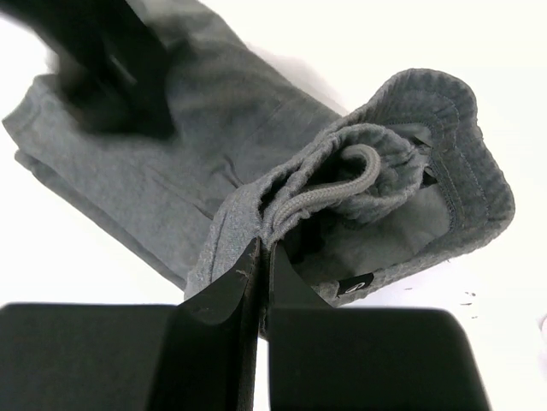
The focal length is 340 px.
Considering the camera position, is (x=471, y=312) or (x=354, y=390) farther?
(x=471, y=312)

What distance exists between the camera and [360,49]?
1.131ft

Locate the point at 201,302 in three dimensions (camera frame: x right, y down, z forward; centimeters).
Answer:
(-1.9, 2.4, 7.9)

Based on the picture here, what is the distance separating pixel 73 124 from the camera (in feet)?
1.140

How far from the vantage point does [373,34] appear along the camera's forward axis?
13.56 inches

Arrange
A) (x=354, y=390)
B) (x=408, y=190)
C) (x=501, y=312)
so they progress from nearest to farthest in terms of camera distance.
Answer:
(x=354, y=390) < (x=408, y=190) < (x=501, y=312)

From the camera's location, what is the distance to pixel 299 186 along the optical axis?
141 mm

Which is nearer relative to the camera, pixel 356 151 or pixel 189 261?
pixel 356 151

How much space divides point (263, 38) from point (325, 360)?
14.73 inches

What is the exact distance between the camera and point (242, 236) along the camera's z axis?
0.459ft

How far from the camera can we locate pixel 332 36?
0.348m

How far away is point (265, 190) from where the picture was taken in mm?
139

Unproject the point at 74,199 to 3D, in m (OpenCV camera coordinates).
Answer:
(-0.220, -0.004, 0.354)

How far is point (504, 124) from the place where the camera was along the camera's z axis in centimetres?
33.1

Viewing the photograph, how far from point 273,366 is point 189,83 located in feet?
1.140

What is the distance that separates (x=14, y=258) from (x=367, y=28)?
17.86 inches

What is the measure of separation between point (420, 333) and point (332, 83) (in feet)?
1.128

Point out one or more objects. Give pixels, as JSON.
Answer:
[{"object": "grey cord", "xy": [373, 169]}, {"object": "waistband", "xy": [467, 162]}]
